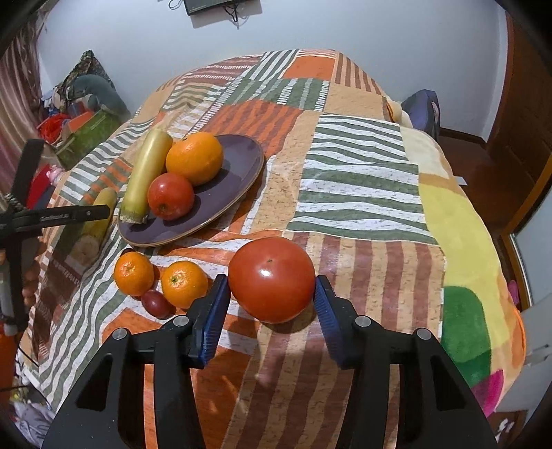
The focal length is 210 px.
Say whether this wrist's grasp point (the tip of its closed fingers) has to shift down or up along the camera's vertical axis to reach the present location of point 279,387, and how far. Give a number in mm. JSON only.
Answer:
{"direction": "down", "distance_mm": 61}

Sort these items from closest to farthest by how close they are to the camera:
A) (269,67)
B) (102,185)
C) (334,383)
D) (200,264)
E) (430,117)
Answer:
(334,383)
(200,264)
(102,185)
(269,67)
(430,117)

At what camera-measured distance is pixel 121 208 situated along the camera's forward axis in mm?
193

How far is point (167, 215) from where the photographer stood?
0.186 metres

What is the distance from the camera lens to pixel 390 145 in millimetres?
234

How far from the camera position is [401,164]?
18.8 cm

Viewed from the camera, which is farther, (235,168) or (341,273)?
(235,168)

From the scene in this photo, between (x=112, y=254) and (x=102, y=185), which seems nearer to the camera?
(x=112, y=254)

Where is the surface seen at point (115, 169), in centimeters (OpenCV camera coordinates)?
(-28.2, -11.0, 30.4)

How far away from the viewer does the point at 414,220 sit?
0.164 m

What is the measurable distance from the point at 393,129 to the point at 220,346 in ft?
1.102

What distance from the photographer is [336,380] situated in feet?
0.339

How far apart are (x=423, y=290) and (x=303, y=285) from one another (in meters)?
0.096

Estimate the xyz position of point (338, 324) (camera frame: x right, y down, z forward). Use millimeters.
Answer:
(27, 37, 75)

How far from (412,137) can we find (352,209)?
19.6cm

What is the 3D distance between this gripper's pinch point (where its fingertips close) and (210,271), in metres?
0.054

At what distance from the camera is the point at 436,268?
0.117 meters

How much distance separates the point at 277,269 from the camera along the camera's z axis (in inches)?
3.90

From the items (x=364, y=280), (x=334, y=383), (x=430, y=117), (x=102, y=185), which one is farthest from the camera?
(x=430, y=117)

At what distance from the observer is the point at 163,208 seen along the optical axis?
181mm

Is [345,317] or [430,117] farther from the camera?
[430,117]

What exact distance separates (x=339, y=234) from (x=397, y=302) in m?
0.069

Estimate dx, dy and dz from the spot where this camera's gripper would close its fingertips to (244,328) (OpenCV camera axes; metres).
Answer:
(-0.018, 0.029, 0.001)

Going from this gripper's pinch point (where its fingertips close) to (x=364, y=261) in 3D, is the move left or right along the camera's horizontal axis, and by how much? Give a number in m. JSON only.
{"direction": "right", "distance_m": 0.064}

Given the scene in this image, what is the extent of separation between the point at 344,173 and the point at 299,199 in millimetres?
52

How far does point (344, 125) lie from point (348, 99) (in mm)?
152

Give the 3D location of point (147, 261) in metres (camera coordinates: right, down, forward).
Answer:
(-0.102, 0.027, 0.155)
